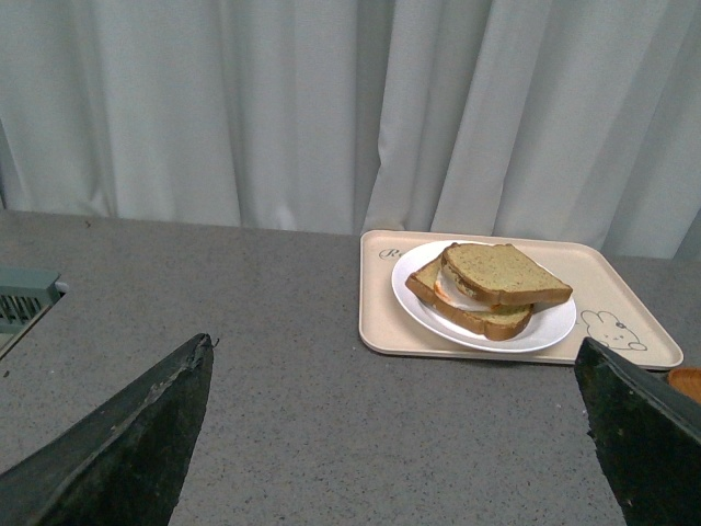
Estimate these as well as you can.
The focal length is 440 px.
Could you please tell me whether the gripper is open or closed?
The gripper is open, with its two dark fingers spread wide apart.
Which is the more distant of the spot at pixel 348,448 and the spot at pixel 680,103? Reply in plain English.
Of the two, the spot at pixel 348,448 and the spot at pixel 680,103, the farther is the spot at pixel 680,103.
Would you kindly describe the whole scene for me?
A grey speckled surface stretches in front of a pale grey curtain, with two dark gripper fingers reaching in from the lower corners. Towards the right, a cream tray with a bunny drawing holds a white plate with a sandwich on it. A grey-green slotted object is partly visible at the left edge, and a bit of something orange-brown shows at the right edge.
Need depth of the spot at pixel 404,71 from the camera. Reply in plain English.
Relative to the camera, the spot at pixel 404,71 sits at a depth of 54.6 cm.
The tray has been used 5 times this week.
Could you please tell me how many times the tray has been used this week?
The tray has been used 5 times this week.
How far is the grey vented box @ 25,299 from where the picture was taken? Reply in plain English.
The grey vented box @ 25,299 is at a depth of 55.4 cm.
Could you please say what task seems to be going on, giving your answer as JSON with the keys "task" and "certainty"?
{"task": "possibly preparing or serving a sandwich", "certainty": "low"}
